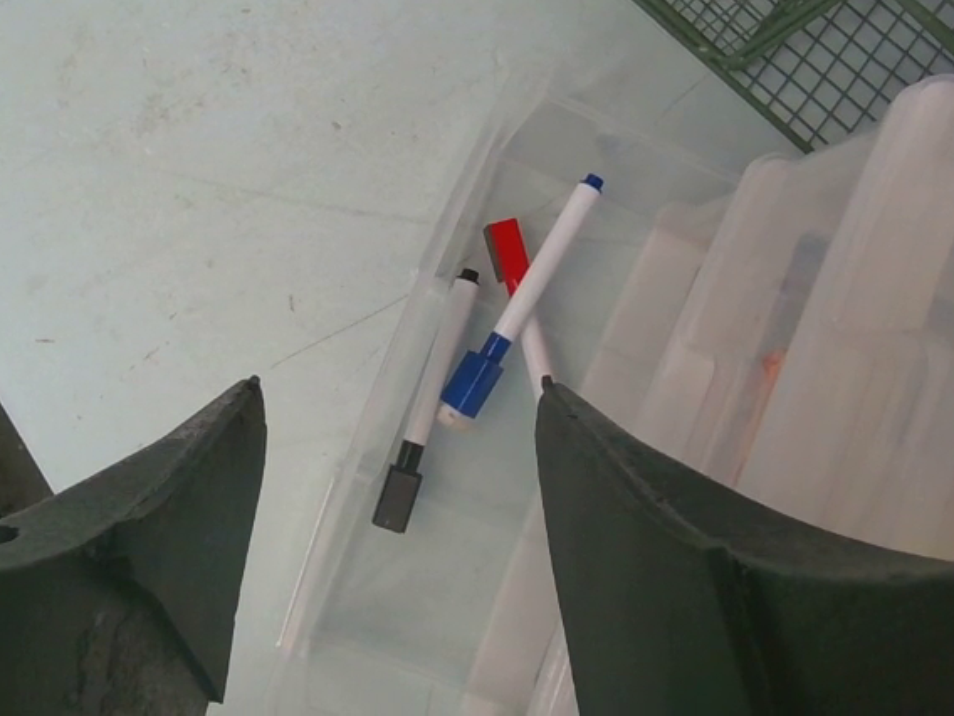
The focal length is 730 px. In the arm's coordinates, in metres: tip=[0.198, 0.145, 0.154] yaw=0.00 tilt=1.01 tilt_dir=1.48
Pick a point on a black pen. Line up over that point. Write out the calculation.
Black pen: pixel (429, 397)
Where the gripper would land: (353, 394)
Gap right in the image ≈ 0.029 m
Gap up in the image ≈ -0.001 m
Image right, in the arm's axes = (cos(yaw), sin(yaw)) = (cos(0.00), sin(0.00)) = (1.000, 0.000)
Image up, in the arm's axes = (-sin(yaw), cos(yaw)) = (0.000, 1.000)
Move = gap right * image right + gap up * image up = 0.029 * (1.000, 0.000) + (-0.001) * (0.000, 1.000) = (0.029, -0.001) m
Goal = tip + move = (0.198, 0.145) + (0.029, -0.001) = (0.227, 0.144) m
Distance to move = sqrt(0.029^2 + (-0.001)^2) = 0.029 m
Lined up to begin with (within 0.02 m)? 0.029 >= 0.02, so no
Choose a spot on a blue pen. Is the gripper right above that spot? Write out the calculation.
Blue pen: pixel (524, 296)
Where the gripper would land: (353, 394)
Gap right in the image ≈ 0.063 m
Gap up in the image ≈ 0.037 m
Image right, in the arm's axes = (cos(yaw), sin(yaw)) = (cos(0.00), sin(0.00)) = (1.000, 0.000)
Image up, in the arm's axes = (-sin(yaw), cos(yaw)) = (0.000, 1.000)
Move = gap right * image right + gap up * image up = 0.063 * (1.000, 0.000) + 0.037 * (0.000, 1.000) = (0.063, 0.037) m
Goal = tip + move = (0.198, 0.145) + (0.063, 0.037) = (0.261, 0.182) m
Distance to move = sqrt(0.063^2 + 0.037^2) = 0.073 m
Lined up (within 0.02 m)? 0.073 >= 0.02, so no
